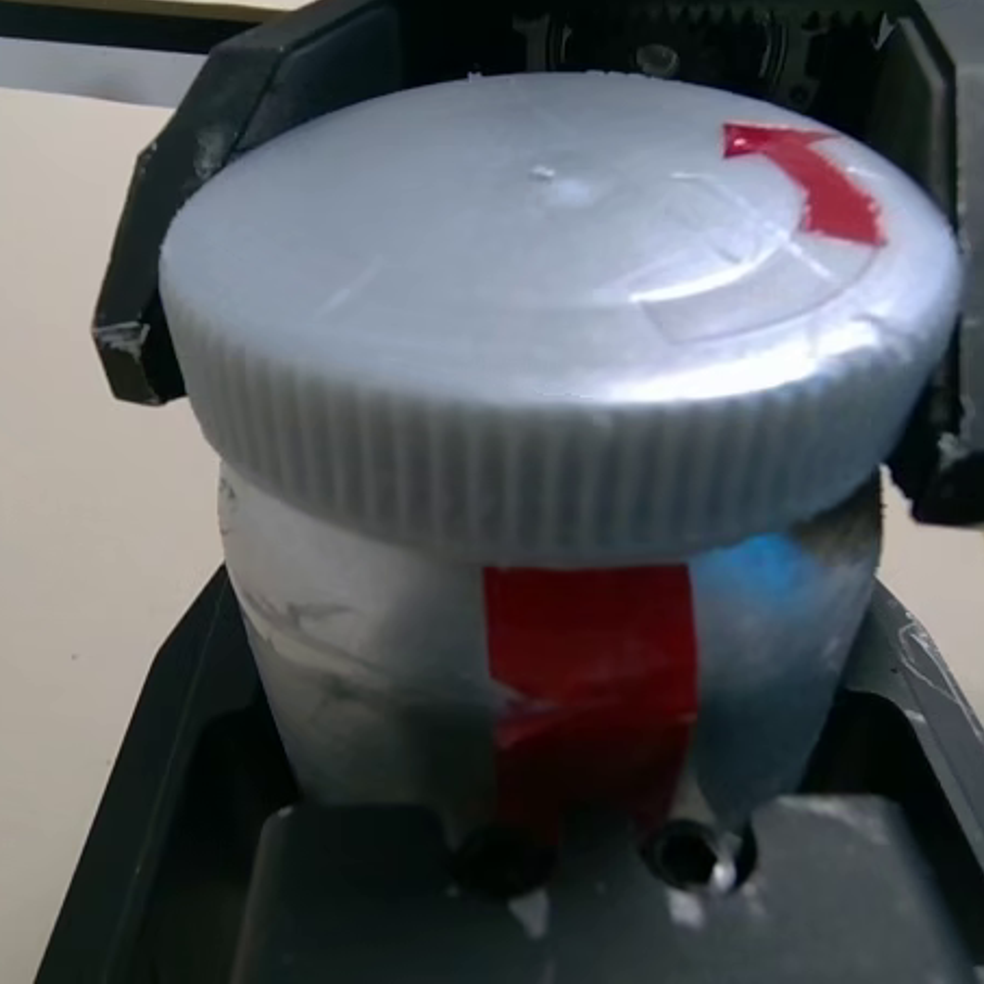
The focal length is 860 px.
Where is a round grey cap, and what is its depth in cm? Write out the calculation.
Pixel: (509, 320)
Edges: (170, 319), (952, 319)
Size in pixels = 952 - 170 = 782 px
Physical size ≈ 5.5 cm
Distance from the camera = focal length * physical size / size in pixels = 860 * 5.5 / 782 = 6.0 cm
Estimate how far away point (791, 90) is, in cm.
12.5
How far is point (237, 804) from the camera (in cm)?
8.2
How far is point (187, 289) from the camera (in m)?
0.06
